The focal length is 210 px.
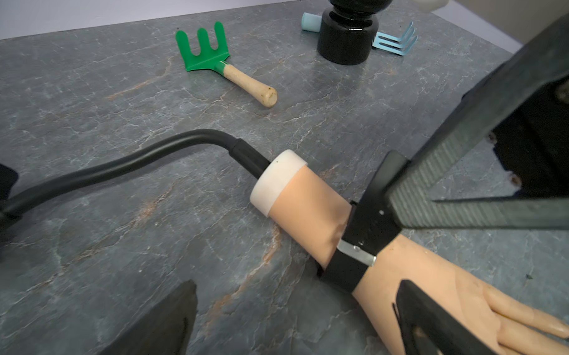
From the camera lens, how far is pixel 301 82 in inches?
12.03

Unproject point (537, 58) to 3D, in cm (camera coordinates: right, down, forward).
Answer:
(7.1, -3.2, 5.6)

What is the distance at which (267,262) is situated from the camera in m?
0.170

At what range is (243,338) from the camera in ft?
0.469

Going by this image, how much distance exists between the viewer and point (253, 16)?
1.362ft

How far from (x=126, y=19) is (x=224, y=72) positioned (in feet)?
0.859

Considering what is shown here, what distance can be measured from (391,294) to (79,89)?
0.385m

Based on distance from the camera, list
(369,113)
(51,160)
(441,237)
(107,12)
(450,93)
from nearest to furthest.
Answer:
1. (441,237)
2. (51,160)
3. (369,113)
4. (450,93)
5. (107,12)

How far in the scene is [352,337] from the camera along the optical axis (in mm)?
146

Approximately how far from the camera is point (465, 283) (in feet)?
0.422

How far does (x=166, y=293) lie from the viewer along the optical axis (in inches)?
6.10

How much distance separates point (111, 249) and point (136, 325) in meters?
0.128

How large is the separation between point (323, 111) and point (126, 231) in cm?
23.8

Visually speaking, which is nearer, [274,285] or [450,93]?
[274,285]

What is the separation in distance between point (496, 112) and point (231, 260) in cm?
17.1

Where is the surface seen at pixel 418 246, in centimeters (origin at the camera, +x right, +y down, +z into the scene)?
(9.0, 4.3, 13.9)

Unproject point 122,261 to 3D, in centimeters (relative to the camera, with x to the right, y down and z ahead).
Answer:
(-12.3, 6.0, 16.5)

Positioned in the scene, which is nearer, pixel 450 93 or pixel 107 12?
pixel 450 93

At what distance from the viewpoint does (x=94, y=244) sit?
170 millimetres

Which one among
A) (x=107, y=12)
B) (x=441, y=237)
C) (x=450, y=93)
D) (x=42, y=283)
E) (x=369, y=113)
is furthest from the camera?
(x=107, y=12)

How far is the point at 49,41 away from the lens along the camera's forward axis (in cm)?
31.8

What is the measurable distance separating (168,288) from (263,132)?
16.5 centimetres

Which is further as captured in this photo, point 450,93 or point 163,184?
point 450,93
